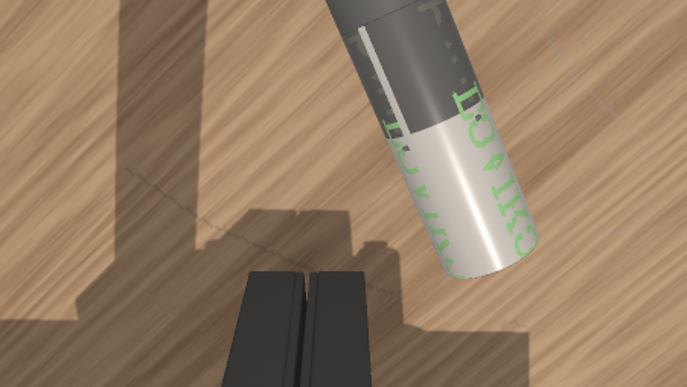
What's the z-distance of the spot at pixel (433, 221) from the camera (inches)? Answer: 4.4 in.
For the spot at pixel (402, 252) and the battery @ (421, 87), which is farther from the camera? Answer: the spot at pixel (402, 252)
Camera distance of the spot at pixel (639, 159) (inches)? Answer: Estimated at 4.7 in.
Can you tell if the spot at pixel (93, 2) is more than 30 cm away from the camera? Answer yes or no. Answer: No
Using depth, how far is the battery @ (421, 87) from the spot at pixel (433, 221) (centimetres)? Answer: Straight line: 2.3 cm.
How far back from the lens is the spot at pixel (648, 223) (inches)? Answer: That's 4.9 in.
